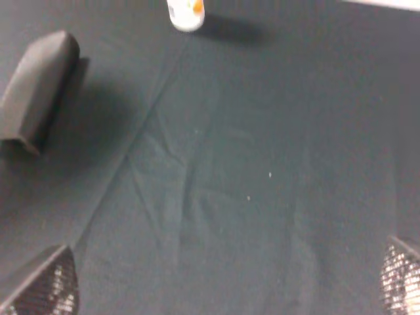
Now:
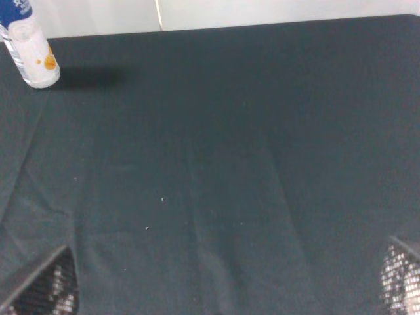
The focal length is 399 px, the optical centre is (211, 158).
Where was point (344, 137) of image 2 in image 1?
out of view
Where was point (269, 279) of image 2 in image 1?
[355, 288]
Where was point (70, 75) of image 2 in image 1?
[212, 23]
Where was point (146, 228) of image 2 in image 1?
[248, 198]
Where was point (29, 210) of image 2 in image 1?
[151, 148]
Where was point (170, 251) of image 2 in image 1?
[266, 228]
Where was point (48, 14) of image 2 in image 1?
out of view
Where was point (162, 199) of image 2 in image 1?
[270, 174]
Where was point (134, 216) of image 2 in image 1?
[240, 182]
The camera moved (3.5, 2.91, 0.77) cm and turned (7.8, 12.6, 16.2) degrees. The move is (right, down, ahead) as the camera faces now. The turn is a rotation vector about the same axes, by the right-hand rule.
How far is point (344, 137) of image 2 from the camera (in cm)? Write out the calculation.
Match in image 1: out of view, so can't triangulate
Estimated depth ≈ 50.1 cm
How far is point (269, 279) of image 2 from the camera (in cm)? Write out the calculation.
Match in image 1: (355, 288)
Lens distortion: small
Without the rotation = (355, 288) rotated by (-7.8, -12.6, -16.2) degrees = (304, 307)
Parallax in x = 304 - 269 = 35 px
Pixels from centre = 304 - 211 = 93 px
Depth = (focal length · move right - pixels from centre · move ahead) / parallax = (399 · 3.5 - 93 · 0.77) / 35 = (1396.5 - 71.61) / 35 = 1324.89 / 35 = 37.9 cm
